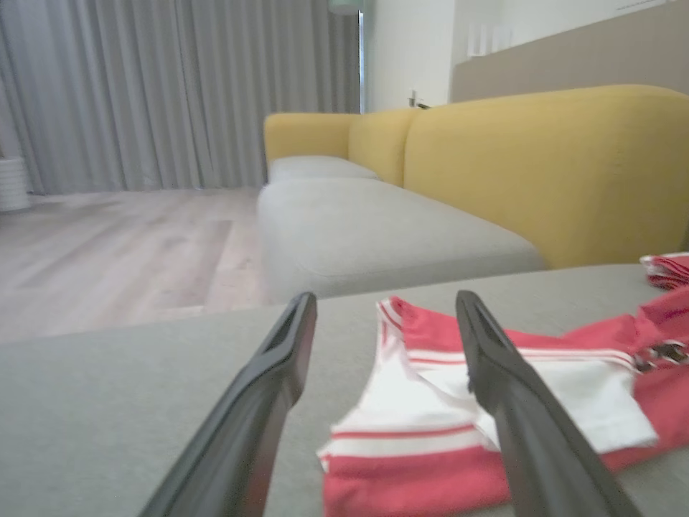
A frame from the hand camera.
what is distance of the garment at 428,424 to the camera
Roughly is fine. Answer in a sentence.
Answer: The distance from the camera to the garment at 428,424 is 20 cm.
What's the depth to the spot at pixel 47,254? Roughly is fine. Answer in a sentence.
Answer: In camera coordinates, the spot at pixel 47,254 has a depth of 173 cm.
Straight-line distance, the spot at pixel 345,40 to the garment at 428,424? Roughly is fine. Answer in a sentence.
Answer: The distance of the spot at pixel 345,40 from the garment at 428,424 is about 372 cm.
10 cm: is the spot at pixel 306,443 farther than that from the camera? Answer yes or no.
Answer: Yes.
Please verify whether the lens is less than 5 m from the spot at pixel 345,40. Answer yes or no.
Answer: Yes.
